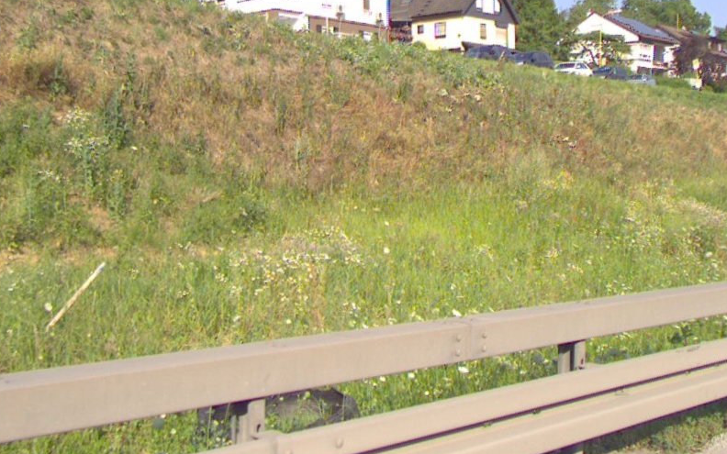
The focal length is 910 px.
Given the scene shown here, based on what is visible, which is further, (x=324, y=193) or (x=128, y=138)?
(x=324, y=193)

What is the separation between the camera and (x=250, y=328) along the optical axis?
774cm

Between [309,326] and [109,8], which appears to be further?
[109,8]

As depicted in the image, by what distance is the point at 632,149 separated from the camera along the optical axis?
32498 millimetres

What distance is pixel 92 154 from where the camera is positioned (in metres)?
12.8

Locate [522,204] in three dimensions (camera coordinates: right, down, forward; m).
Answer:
(2.80, -0.39, 16.43)

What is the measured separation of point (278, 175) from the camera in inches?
640

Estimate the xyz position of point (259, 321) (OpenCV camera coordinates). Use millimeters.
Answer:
(-951, 822, 8232)

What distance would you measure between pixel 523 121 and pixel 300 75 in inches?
361

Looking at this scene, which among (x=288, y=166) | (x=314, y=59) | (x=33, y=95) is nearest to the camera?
(x=33, y=95)

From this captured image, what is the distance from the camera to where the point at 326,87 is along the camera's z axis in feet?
70.3

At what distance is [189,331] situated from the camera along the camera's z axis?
25.8 ft

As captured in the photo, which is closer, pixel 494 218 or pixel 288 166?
pixel 494 218

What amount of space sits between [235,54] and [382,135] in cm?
387

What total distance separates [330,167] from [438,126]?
578cm

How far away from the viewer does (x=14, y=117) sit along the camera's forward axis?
12906 mm

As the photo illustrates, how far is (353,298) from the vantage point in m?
8.24

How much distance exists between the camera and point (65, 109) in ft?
47.7

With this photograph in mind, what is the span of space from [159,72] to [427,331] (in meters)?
11.1

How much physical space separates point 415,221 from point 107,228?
219 inches

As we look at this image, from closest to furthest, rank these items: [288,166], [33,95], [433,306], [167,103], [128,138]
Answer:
[433,306] → [33,95] → [128,138] → [167,103] → [288,166]

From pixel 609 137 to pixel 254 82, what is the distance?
1587cm

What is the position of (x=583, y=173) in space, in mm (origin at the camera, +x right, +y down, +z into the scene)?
(6064, -1432, 25789)
